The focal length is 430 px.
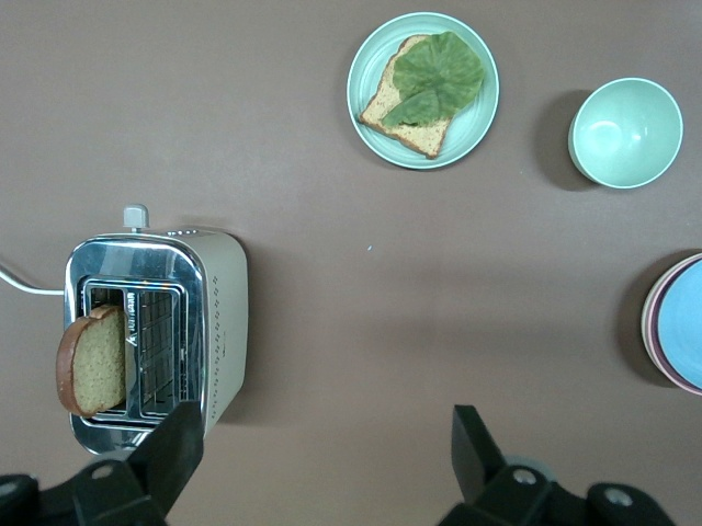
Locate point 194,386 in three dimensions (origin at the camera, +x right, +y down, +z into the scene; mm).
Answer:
(-170, 126, 451)

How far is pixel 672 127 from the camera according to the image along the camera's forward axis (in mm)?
530

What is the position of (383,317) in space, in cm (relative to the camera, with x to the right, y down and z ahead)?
(4.1, 7.1, 61.1)

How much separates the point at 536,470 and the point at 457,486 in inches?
24.08

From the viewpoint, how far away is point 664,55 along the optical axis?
55.9cm

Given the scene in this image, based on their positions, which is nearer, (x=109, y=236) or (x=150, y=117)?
(x=109, y=236)

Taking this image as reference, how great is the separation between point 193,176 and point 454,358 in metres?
0.453

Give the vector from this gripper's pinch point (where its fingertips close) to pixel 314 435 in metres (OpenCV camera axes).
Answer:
(-0.050, 0.190, 0.472)

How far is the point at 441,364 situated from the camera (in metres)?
0.617

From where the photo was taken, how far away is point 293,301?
61.2 centimetres

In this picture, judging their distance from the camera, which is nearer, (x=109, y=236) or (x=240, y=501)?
(x=109, y=236)

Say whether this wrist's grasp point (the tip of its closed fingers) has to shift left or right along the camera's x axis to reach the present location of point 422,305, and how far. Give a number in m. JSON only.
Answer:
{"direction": "right", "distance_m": 0.108}

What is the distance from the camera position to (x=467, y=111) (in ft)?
1.854

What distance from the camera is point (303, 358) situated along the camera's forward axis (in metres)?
0.622

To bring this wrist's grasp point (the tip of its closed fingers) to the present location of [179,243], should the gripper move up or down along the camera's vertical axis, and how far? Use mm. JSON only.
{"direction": "up", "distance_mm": 87}

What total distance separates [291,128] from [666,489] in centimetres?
76.2

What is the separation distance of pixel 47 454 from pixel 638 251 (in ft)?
3.040

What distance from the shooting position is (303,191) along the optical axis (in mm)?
593

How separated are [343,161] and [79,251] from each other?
33.5 cm

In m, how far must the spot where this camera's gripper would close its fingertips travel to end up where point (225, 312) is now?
0.363

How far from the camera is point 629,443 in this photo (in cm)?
62.5

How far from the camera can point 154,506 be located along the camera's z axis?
0.282ft

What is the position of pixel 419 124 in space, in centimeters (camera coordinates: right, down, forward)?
(8.5, -18.8, 55.5)

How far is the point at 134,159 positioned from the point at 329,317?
35.4cm

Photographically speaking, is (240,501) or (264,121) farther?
(240,501)
